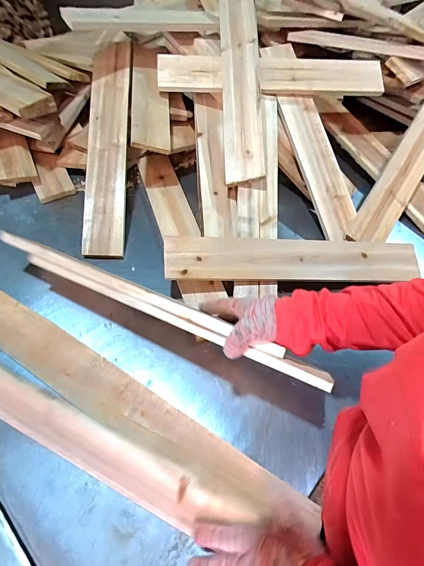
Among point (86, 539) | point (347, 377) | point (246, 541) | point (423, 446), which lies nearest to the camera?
point (423, 446)

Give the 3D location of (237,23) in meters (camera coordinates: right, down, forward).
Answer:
(0.053, -0.535, 0.660)

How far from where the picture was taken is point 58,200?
0.702m

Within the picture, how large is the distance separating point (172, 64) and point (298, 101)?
285 mm

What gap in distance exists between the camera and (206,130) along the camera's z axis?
2.278 ft

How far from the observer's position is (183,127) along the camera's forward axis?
2.403 feet

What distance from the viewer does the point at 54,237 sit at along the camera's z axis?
0.665m

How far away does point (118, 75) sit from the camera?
69.2 cm

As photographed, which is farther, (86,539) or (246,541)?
(86,539)

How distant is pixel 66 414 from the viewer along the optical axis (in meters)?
0.413

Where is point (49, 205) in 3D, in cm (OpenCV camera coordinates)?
(-35.5, -16.8, 69.7)

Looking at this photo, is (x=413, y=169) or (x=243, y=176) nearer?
(x=243, y=176)

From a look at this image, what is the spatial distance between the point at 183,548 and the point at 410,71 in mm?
1020

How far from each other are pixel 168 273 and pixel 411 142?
608 mm

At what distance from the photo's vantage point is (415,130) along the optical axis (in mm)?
729

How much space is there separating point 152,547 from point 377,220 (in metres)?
0.678

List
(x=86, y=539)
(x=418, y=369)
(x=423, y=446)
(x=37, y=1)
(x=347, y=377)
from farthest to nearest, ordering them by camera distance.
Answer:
(x=37, y=1) > (x=347, y=377) > (x=86, y=539) > (x=418, y=369) > (x=423, y=446)

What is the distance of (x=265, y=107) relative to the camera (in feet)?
2.294

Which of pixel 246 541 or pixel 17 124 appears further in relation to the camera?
pixel 17 124

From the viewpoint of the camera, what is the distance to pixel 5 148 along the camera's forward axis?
0.710m

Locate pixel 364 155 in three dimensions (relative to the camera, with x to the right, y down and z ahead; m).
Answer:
(0.368, -0.308, 0.773)

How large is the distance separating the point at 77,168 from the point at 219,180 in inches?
13.46

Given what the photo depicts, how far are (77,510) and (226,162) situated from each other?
2.004 ft
